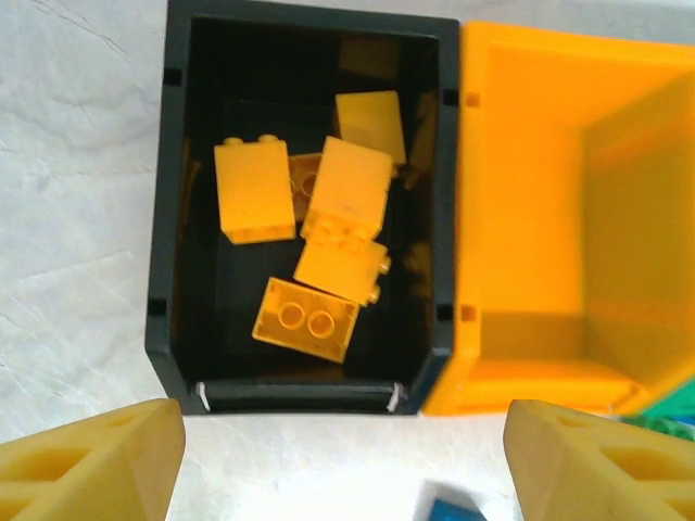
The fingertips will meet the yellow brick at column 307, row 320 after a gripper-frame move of 0.018 m left, 0.052 m down and 0.117 m forward.
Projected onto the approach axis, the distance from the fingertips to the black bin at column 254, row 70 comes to 0.159 m.
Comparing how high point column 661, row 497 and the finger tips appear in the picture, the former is lower.
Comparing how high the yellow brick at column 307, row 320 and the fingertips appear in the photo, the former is higher.
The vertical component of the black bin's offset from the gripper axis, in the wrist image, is 0.066 m up.
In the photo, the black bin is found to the left of the gripper.
